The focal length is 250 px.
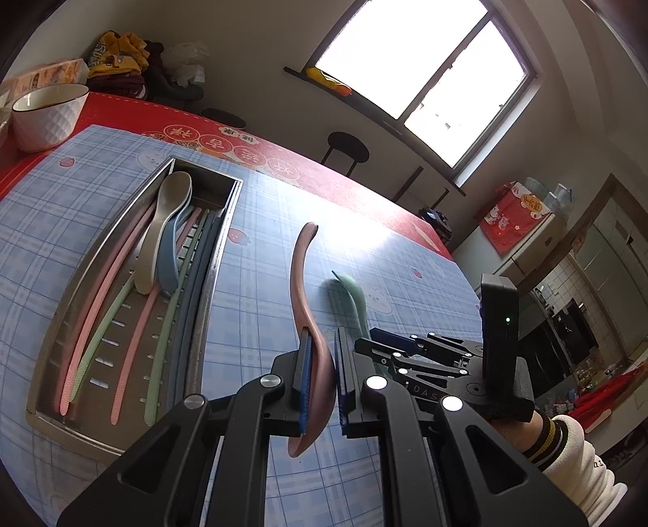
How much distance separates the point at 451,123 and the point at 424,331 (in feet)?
5.664

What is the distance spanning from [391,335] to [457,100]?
182.4cm

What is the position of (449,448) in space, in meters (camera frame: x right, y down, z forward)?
(0.036, 0.050, 0.050)

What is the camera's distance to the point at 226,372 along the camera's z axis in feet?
0.517

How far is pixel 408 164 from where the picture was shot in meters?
1.433

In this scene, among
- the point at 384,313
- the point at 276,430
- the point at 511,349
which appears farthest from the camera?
the point at 384,313

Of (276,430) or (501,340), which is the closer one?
(276,430)

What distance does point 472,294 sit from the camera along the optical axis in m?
0.615

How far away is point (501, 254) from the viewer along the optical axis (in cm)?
152.1

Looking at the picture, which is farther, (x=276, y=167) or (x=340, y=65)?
(x=340, y=65)

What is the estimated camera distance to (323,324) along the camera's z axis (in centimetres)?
24.4

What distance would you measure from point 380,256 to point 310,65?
112.3 centimetres

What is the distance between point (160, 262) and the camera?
0.541 feet

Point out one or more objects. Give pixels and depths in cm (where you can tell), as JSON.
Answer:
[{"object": "long metal tray", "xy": [211, 284], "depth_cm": 15.4}, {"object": "blue spoon", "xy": [170, 260], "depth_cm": 16.8}, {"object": "grey spoon", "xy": [150, 241], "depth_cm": 16.6}, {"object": "pink spoon", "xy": [298, 285], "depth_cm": 13.8}, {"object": "white bowl", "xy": [47, 116]}]

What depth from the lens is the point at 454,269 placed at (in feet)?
2.170

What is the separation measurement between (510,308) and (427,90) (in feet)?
5.398

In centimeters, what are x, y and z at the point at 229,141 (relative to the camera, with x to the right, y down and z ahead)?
(-18.3, -25.4, 42.6)

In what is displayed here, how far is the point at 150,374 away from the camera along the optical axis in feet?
0.401
